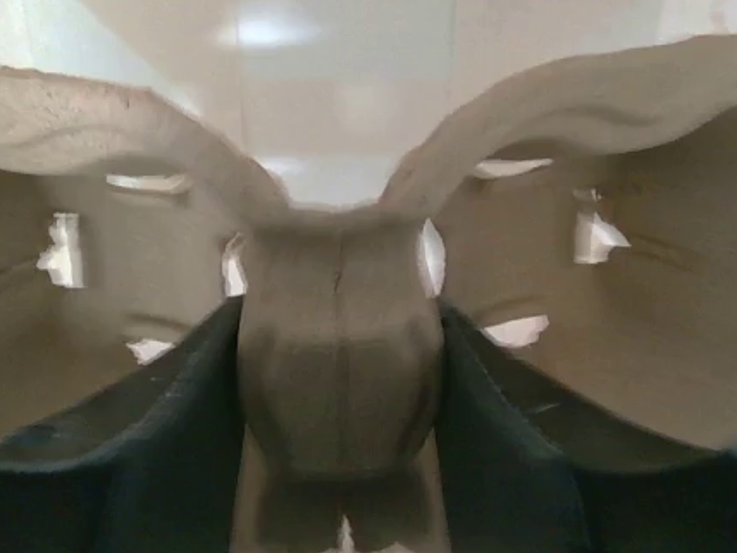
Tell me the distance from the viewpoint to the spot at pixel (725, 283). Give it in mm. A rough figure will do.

143

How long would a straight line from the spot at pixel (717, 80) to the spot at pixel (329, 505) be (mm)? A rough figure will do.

99

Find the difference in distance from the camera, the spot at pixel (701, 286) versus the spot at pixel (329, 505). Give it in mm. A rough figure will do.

21

